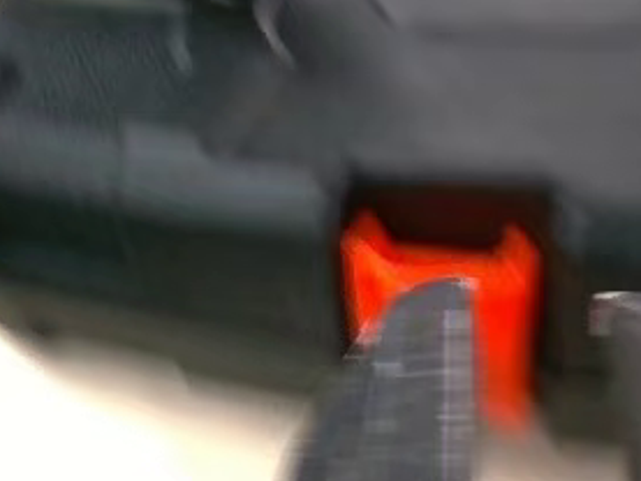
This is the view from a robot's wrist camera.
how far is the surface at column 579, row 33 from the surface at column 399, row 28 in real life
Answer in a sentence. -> From the surface at column 399, row 28 to the surface at column 579, row 33 it is 35 millimetres.
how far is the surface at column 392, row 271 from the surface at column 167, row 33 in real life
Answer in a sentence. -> From the surface at column 167, row 33 to the surface at column 392, row 271 it is 75 millimetres.
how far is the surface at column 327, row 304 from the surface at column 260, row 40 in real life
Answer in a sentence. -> From the surface at column 260, row 40 to the surface at column 327, row 304 it is 57 millimetres.
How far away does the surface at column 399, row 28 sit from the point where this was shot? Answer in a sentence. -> By my estimate, the surface at column 399, row 28 is 182 millimetres from the camera.
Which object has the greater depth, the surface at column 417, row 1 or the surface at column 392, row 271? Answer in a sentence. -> Of the surface at column 417, row 1 and the surface at column 392, row 271, the one farther from the camera is the surface at column 417, row 1.
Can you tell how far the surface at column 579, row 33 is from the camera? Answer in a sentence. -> Along the camera's viewing axis, the surface at column 579, row 33 is 175 millimetres out.
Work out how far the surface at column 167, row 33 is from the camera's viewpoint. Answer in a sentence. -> The camera sees the surface at column 167, row 33 at a depth of 194 millimetres.
